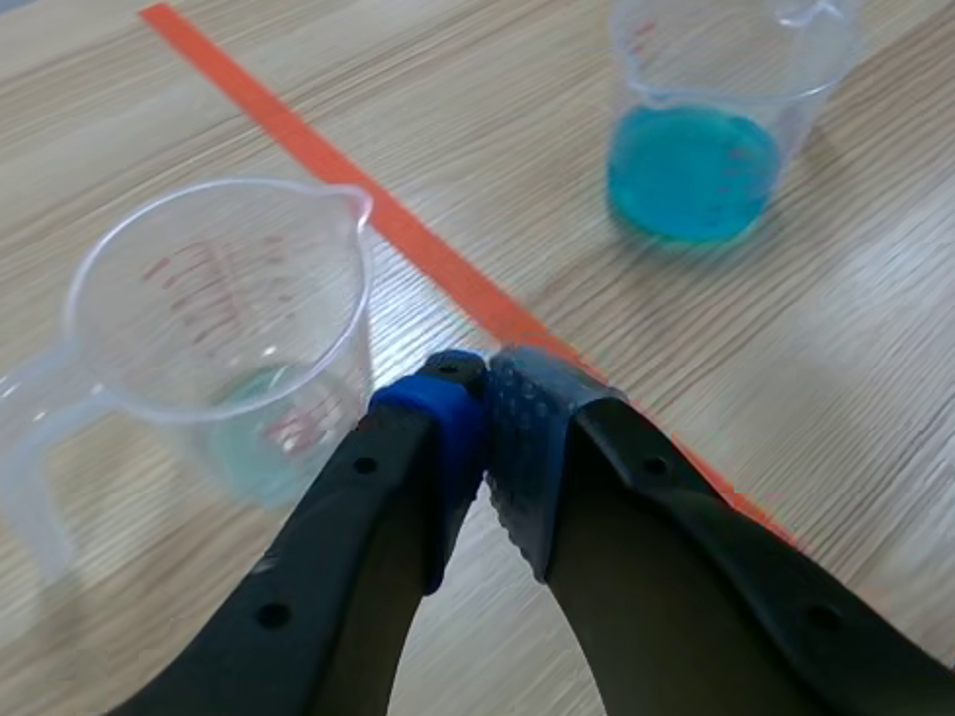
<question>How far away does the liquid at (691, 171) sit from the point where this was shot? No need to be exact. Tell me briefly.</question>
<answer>Looks like 305mm.</answer>
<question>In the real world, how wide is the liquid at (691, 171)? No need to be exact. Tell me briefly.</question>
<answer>Probably around 69mm.</answer>
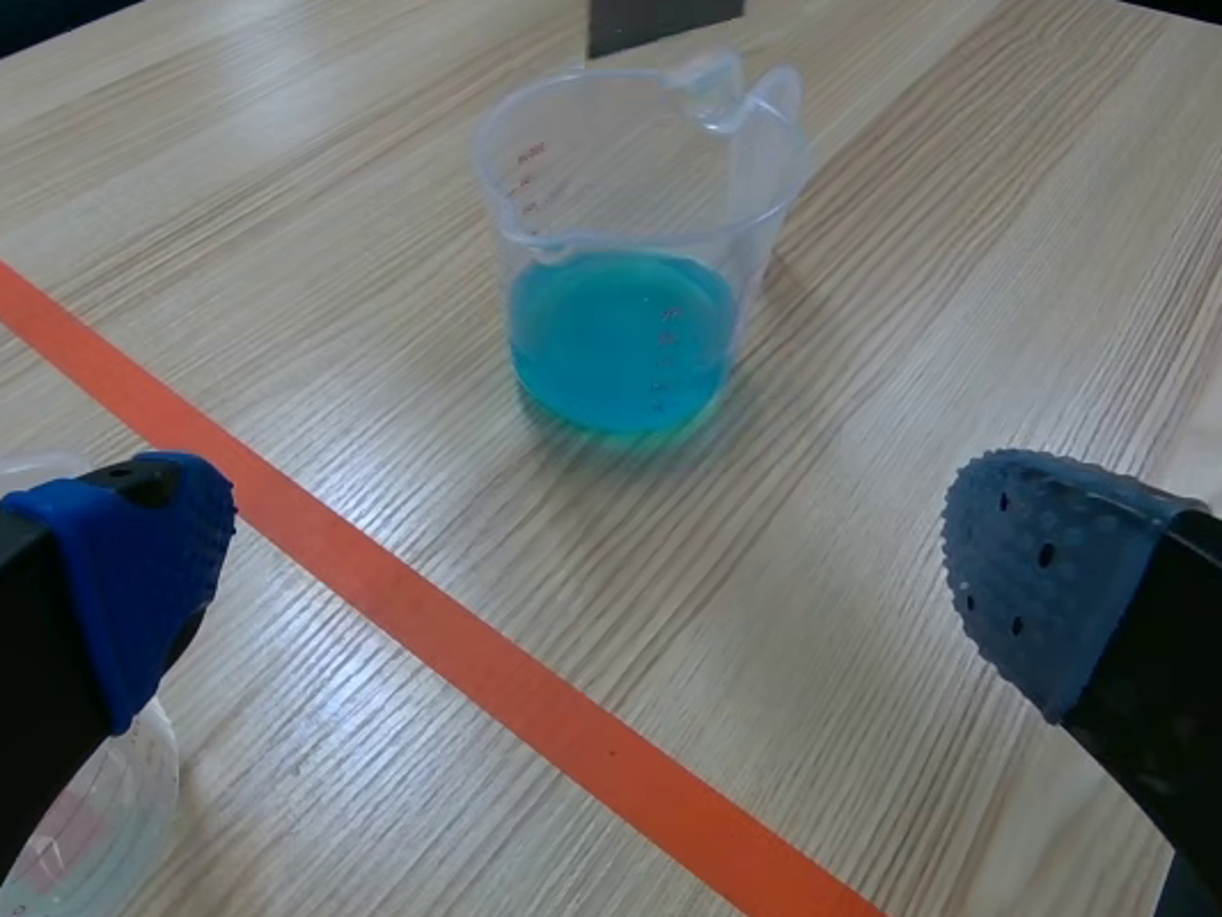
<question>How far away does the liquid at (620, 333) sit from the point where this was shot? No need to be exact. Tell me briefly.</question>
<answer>Looks like 258mm.</answer>
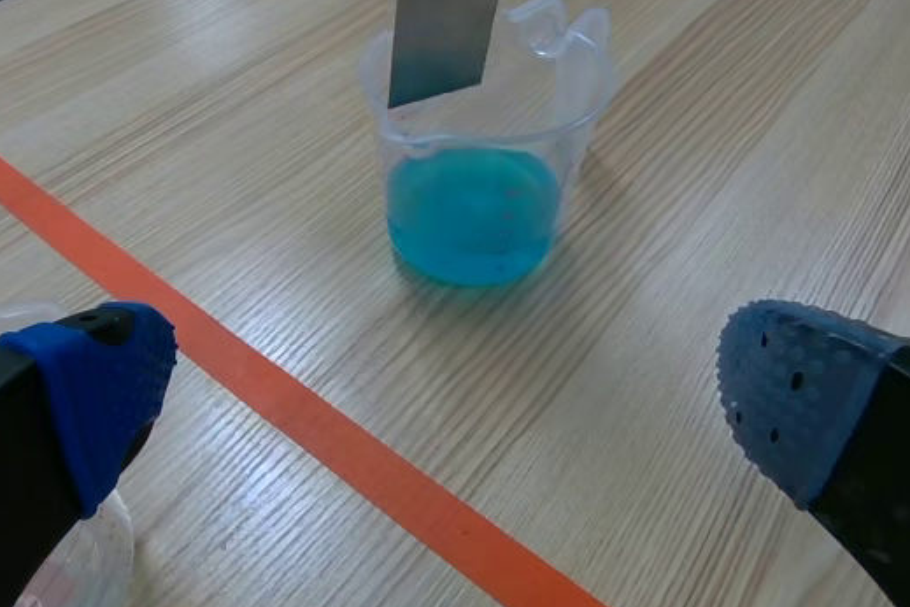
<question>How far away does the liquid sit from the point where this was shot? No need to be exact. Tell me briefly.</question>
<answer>Looks like 259mm.</answer>
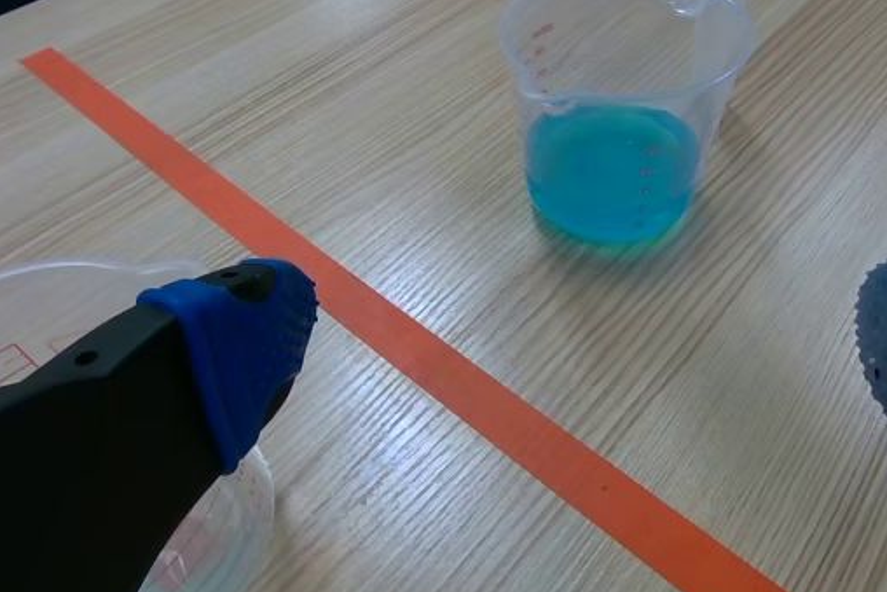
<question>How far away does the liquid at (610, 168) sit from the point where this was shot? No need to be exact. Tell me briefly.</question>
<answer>Looks like 257mm.</answer>
